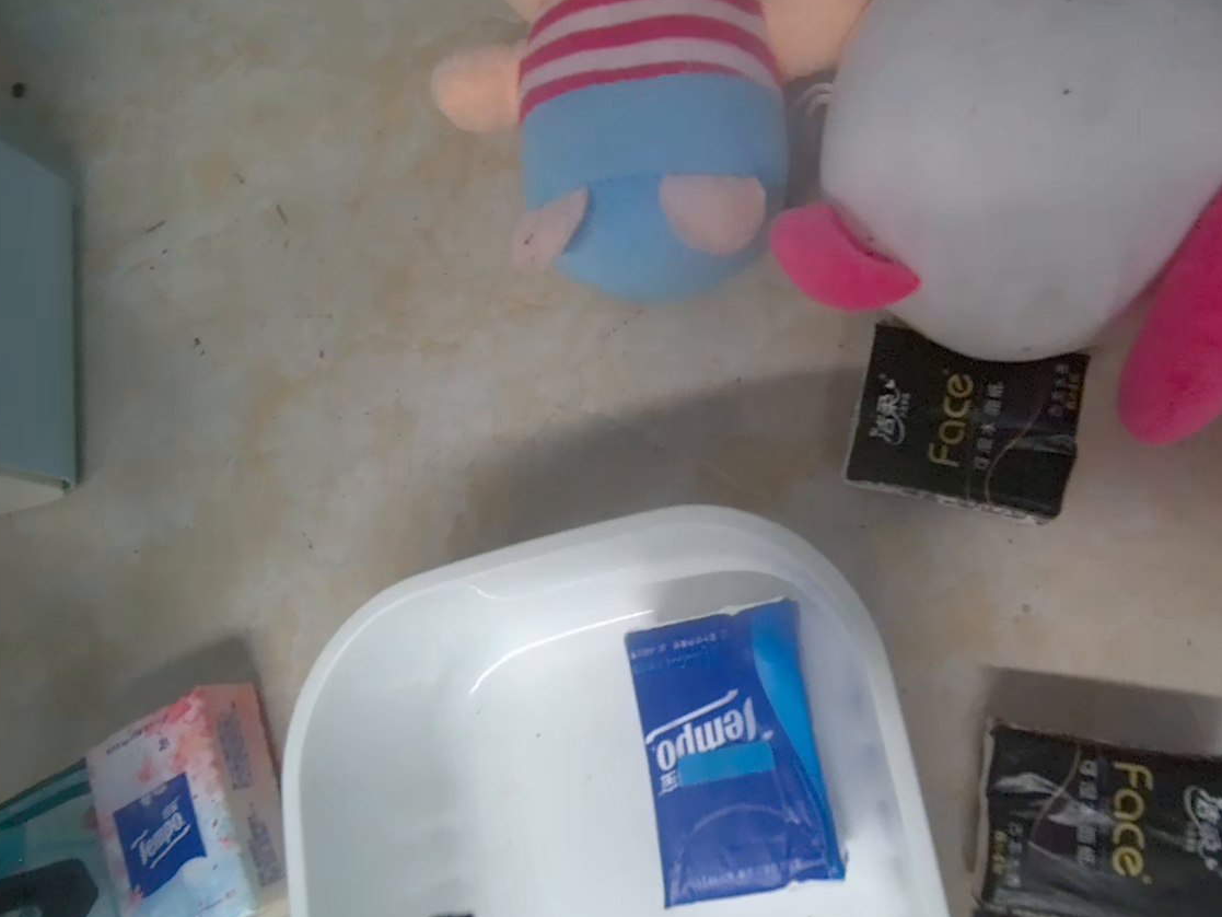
### the blue packet at column 743, row 808 how wide
In meters, please. Just the number.
0.047

